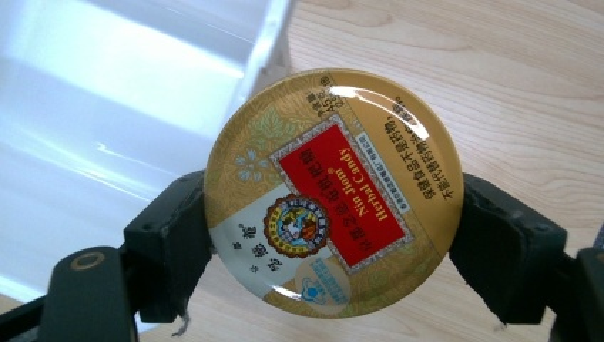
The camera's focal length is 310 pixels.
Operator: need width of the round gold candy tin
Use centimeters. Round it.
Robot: About 6 centimeters.
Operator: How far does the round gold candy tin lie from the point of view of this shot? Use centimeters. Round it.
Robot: About 7 centimeters.
